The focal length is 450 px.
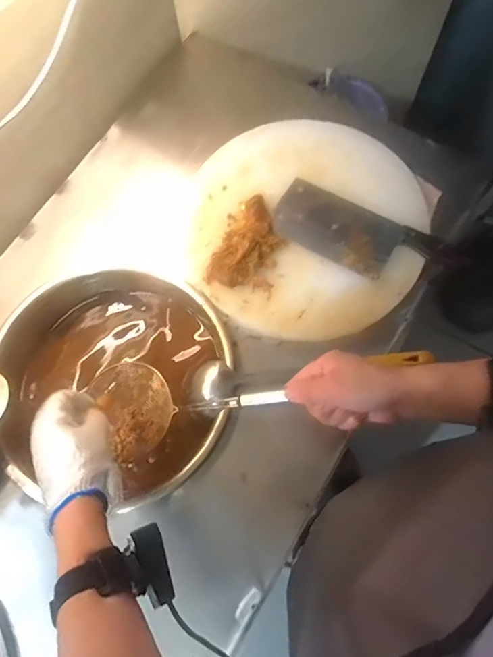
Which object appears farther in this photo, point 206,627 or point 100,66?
point 100,66

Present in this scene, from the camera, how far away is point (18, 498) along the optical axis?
61.2 cm

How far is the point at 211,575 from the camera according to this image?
0.581 m

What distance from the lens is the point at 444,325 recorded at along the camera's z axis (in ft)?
4.767

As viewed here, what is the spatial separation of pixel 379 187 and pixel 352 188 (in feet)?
0.138

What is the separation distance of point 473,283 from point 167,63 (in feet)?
3.158

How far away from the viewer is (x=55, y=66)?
64.5 centimetres

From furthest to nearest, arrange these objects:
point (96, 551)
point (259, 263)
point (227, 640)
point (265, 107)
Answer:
point (265, 107), point (259, 263), point (227, 640), point (96, 551)

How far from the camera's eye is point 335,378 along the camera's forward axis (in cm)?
44.8

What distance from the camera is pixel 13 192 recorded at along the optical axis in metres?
0.696

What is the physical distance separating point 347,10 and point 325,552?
1.304m

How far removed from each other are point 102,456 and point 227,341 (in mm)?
250

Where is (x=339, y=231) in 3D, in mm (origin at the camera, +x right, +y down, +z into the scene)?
(138, -145, 673)

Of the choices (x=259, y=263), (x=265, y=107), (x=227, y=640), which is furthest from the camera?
(x=265, y=107)

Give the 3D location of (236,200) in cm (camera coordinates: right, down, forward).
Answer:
(-1.5, -20.2, 71.1)

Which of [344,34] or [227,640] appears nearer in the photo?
[227,640]

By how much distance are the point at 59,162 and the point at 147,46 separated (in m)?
0.255

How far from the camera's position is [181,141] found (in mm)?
808

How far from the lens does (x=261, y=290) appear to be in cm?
65.2

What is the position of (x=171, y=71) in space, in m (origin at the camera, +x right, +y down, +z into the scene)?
(-0.135, -0.465, 0.819)

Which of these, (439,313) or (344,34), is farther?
(439,313)

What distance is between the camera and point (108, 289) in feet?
2.338

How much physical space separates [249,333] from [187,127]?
0.410 m
